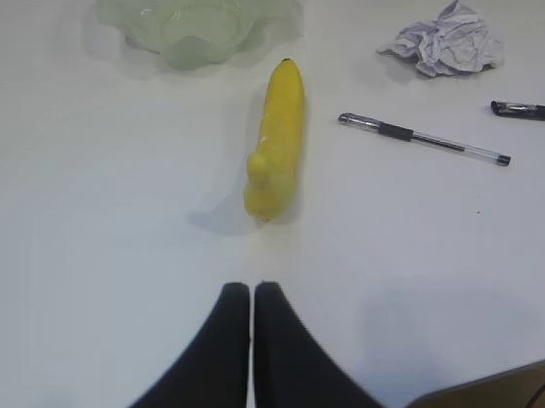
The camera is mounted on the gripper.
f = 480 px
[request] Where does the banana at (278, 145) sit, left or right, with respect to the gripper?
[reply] It's right for the banana at (278, 145).
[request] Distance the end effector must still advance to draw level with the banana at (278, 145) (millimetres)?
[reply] Something like 291 millimetres.
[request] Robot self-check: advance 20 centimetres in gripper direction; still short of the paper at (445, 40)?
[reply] yes
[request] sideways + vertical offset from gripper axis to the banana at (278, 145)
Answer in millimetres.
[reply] Aligning the claw with the banana at (278, 145) in the gripper frame takes 26 millimetres right and 36 millimetres down.
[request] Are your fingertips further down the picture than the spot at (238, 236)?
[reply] Yes.
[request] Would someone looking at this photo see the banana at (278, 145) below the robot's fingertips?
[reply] No.
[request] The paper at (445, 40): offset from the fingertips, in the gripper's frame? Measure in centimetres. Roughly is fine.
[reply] The hand-frame displacement from the fingertips to the paper at (445, 40) is 19 centimetres right, 4 centimetres up and 38 centimetres forward.
